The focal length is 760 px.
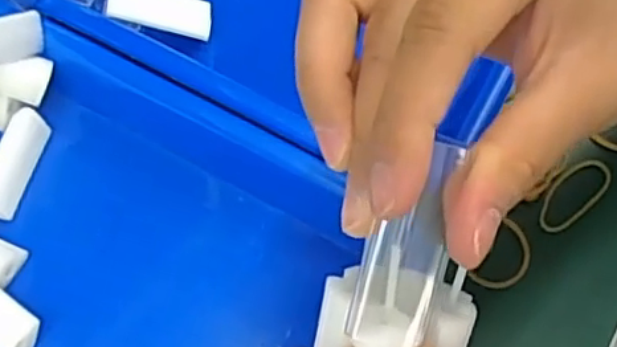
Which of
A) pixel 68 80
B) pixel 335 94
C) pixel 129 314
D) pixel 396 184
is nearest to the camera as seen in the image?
pixel 396 184

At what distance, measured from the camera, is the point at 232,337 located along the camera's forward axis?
0.304 metres

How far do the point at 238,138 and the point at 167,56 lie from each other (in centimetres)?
5.1

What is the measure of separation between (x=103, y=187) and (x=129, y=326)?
0.209 ft

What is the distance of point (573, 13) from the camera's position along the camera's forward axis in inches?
7.30

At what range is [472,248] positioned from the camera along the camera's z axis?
0.177 meters

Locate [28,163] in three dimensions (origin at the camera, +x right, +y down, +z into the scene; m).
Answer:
(-0.119, -0.004, 0.330)

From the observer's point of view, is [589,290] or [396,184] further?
[589,290]

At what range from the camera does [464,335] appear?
0.203 m

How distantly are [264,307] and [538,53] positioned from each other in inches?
6.45

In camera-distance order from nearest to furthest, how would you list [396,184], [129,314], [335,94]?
1. [396,184]
2. [335,94]
3. [129,314]

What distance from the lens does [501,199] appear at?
0.590 ft

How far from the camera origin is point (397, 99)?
0.171 meters

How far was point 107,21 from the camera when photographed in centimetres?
34.3

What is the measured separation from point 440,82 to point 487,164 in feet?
0.083

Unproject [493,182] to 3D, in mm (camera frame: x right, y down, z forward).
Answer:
(44, 2, 180)

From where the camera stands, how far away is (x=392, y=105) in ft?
0.562

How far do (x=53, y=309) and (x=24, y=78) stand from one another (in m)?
0.101

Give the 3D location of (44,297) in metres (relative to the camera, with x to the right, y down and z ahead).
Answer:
(-0.104, 0.049, 0.306)

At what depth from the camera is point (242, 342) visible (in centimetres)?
30.3

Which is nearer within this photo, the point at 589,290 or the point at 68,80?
the point at 589,290

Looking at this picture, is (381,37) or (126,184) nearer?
(381,37)

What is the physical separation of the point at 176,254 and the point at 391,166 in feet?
0.555
